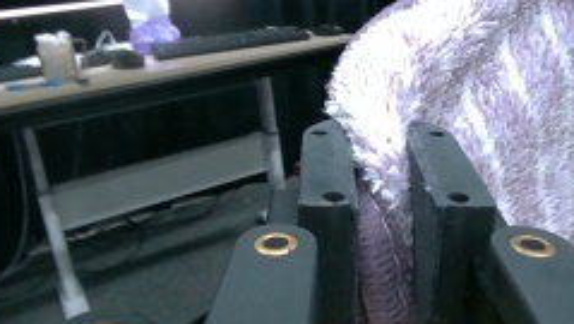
the depth at the surface at (x=75, y=294)?
Answer: The depth is 1.62 m.
Where in the image can you see a fluffy cloth? If it isn't there, say skip.
Answer: (x=546, y=123)
the depth at the surface at (x=303, y=114)?
Answer: Looks like 2.44 m.
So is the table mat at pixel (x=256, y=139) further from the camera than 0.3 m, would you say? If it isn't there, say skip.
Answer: skip
